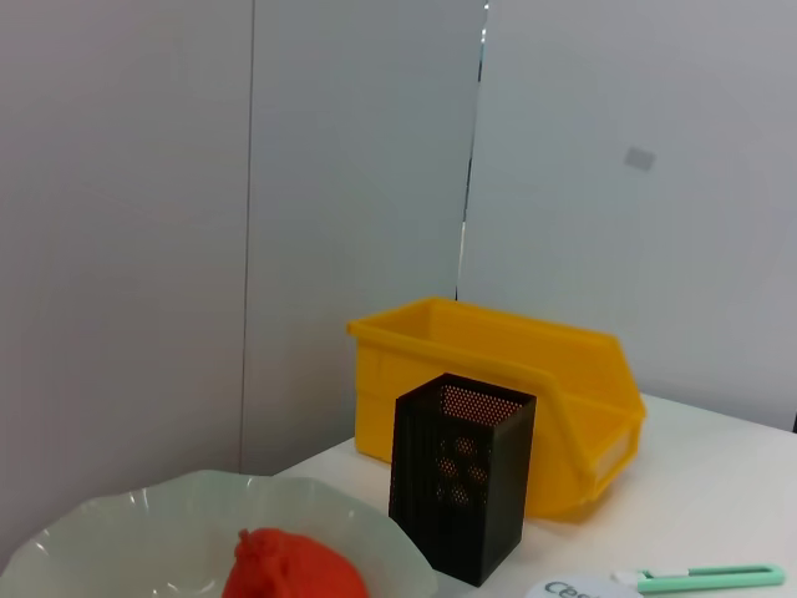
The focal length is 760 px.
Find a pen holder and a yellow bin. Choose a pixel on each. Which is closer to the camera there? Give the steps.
Pen holder: at (463, 430), depth ~ 46.1 cm
Yellow bin: at (590, 410), depth ~ 64.4 cm
Comparison: 46.1 < 64.4
Closer to the camera: pen holder
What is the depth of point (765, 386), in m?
0.814
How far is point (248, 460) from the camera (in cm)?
65.6
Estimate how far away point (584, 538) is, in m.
0.547
